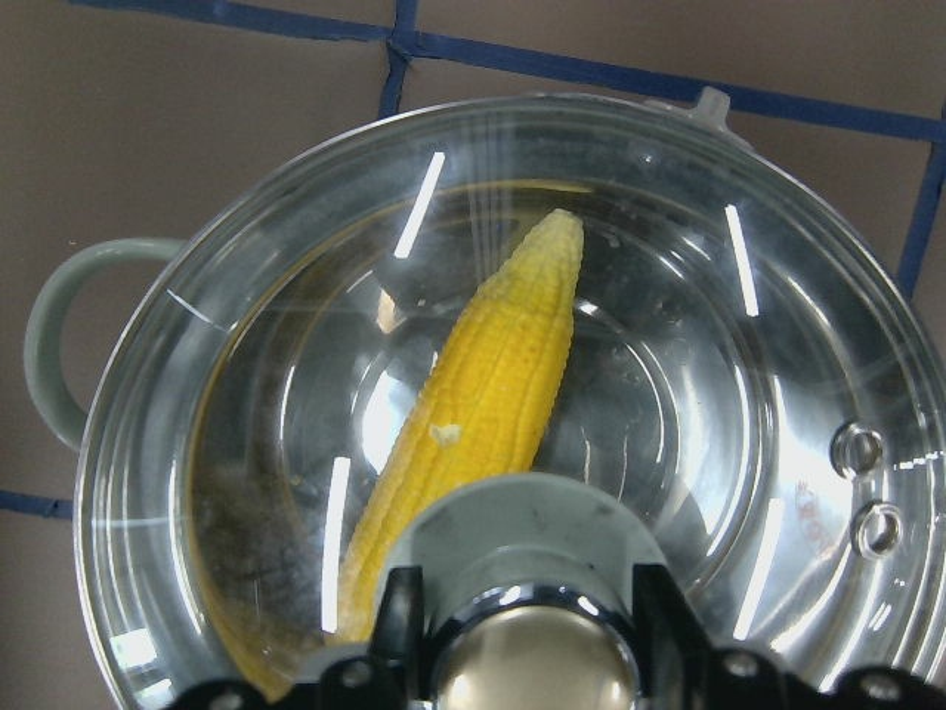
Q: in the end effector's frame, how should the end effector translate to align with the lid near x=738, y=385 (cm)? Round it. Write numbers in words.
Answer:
Eight centimetres right, then four centimetres up.
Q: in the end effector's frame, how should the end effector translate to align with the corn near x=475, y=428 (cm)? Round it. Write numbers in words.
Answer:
One centimetre left, then three centimetres up.
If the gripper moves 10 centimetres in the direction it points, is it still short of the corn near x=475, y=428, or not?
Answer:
No.
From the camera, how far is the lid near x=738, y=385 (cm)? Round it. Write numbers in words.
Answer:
Twenty-five centimetres.
